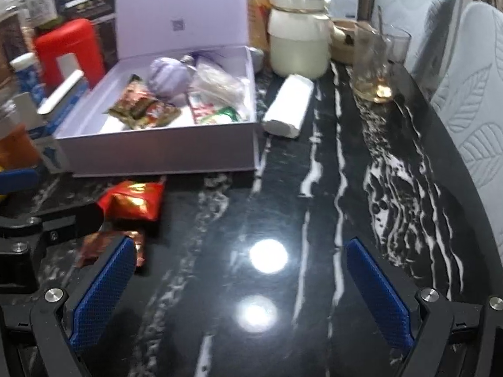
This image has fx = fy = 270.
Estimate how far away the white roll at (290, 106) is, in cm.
33.8
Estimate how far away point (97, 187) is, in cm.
27.3
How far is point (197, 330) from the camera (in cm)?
16.3
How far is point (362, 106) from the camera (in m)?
0.36
